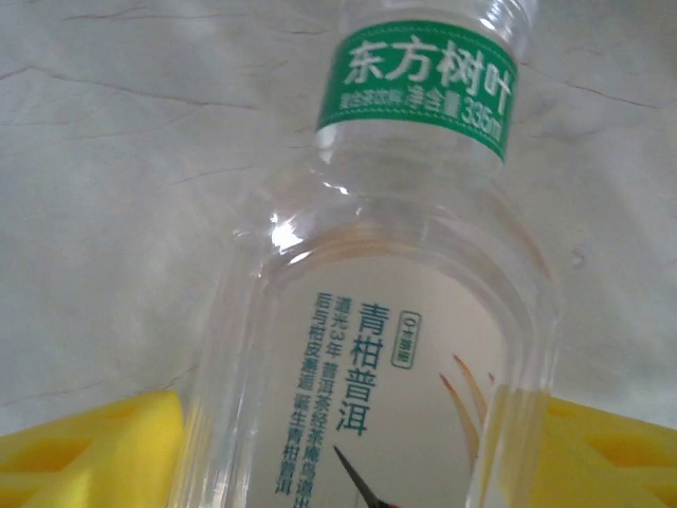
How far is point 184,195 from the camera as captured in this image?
0.112 meters

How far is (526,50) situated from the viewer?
0.126m

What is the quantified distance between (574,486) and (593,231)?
0.285 feet

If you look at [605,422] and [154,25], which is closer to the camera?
[605,422]

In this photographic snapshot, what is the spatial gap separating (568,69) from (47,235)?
0.517 feet

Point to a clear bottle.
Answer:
[370, 318]

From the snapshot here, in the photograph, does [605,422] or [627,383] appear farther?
[627,383]

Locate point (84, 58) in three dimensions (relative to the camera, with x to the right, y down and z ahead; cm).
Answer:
(-6.7, -5.3, 11.0)

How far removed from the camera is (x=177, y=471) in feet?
0.296

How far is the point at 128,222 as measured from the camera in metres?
0.110

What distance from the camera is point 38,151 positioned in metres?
0.108

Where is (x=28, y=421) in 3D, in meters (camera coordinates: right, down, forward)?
(-0.077, 0.042, 0.104)

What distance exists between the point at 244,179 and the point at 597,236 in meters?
0.106

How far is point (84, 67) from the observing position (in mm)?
110

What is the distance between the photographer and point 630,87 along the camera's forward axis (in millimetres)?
129

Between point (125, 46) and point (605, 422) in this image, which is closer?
point (605, 422)

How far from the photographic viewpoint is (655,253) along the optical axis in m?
0.127

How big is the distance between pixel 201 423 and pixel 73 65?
100mm
